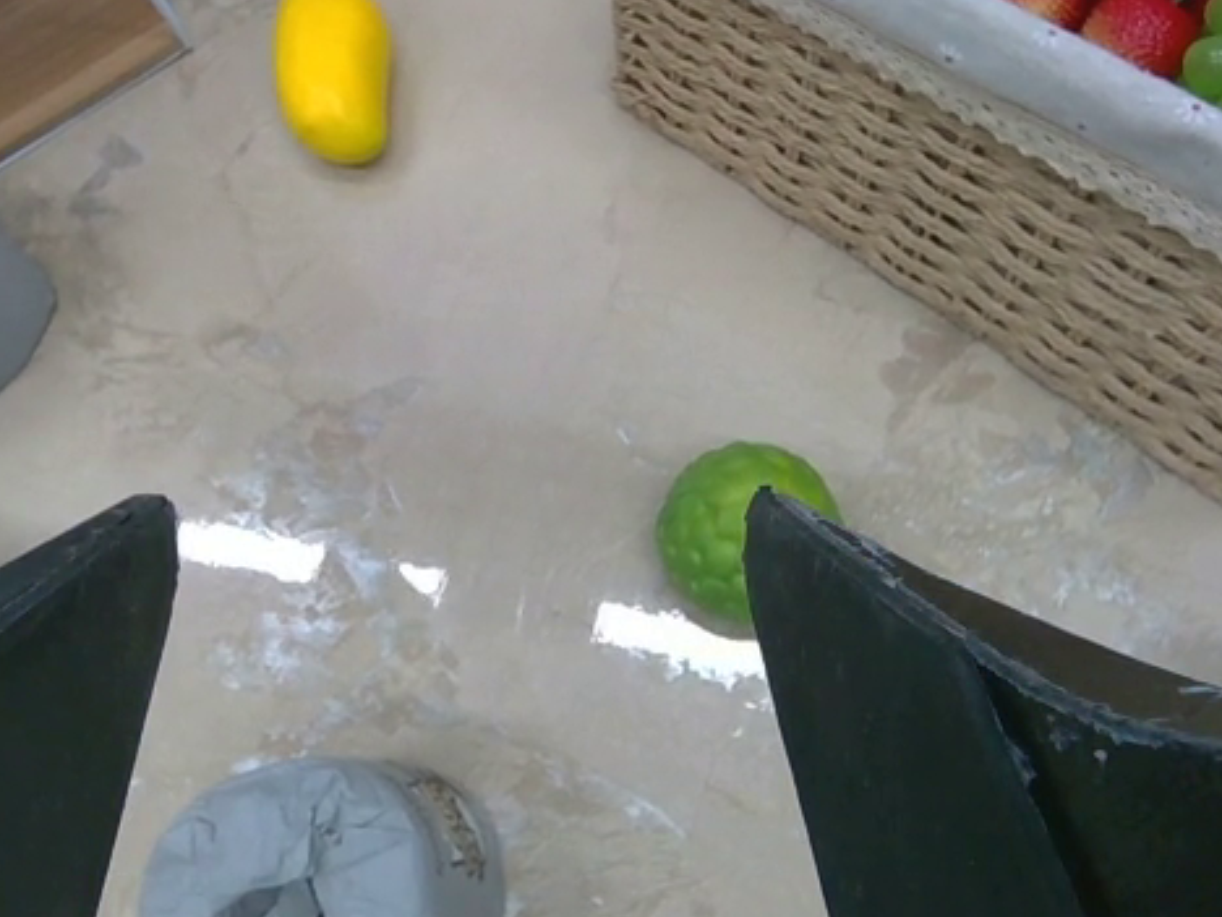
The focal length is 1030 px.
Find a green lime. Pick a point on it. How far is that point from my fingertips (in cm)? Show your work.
Where the fingertips would meet: at (454, 513), depth: about 14.9 cm
Green lime: at (701, 518), depth: about 40.5 cm
Ahead = object depth - fingertip depth = 40.5 - 14.9 = 25.6 cm
Right of the fingertips: about 9.4 cm
Down from the fingertips: about 3.3 cm
Straight-line distance = sqrt(ahead^2 + right^2 + down^2) = sqrt(25.6^2 + 9.4^2 + 3.3^2) = 27.5 cm
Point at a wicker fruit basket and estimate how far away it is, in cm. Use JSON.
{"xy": [1037, 189], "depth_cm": 36.9}
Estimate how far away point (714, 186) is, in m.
0.525
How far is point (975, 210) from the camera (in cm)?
40.4
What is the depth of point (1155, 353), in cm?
38.4
